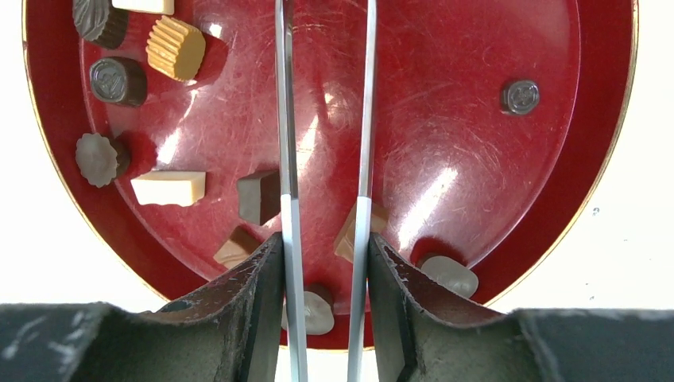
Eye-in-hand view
gripper advance to level with the plate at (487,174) ... 53 millimetres
the plate left or right of hand ... right
